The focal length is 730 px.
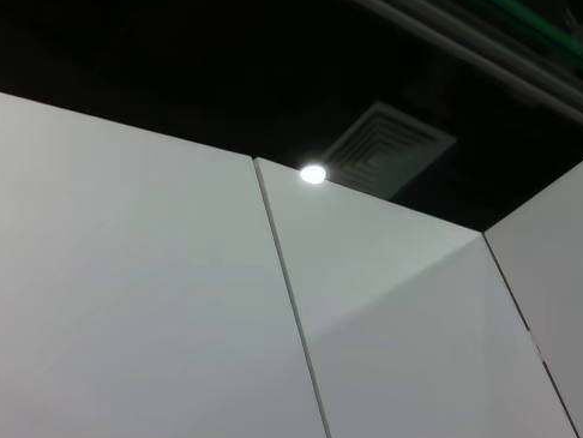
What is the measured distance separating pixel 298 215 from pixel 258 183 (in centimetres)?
5.3

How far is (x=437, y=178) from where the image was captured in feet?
9.523

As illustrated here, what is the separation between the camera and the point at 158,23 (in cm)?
203.6

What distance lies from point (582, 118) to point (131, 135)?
244.0cm

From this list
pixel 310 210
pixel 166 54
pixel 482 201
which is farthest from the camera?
pixel 482 201

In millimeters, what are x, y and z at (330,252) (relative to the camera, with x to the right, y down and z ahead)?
(40, 35, 752)

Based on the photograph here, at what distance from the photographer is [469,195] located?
3021 millimetres

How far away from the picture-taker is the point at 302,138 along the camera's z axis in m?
2.553

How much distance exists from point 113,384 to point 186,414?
5.9 cm

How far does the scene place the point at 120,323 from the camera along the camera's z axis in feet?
1.775

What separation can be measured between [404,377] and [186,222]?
0.847ft

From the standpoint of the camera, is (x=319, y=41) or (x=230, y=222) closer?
(x=230, y=222)

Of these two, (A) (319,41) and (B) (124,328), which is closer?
(B) (124,328)

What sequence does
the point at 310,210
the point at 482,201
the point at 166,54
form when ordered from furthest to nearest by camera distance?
the point at 482,201 > the point at 166,54 > the point at 310,210

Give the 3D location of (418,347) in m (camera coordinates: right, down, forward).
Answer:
(0.128, 0.131, 0.748)

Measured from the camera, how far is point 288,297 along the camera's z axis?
673 mm

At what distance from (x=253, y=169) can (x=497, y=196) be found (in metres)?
2.466

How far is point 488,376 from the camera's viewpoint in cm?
79.7

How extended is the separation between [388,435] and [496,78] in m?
2.091

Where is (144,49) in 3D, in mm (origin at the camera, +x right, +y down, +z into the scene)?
(-415, -478, 2069)

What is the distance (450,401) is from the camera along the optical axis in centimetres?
72.8

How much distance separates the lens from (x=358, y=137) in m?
2.624

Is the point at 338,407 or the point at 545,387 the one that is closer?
the point at 338,407
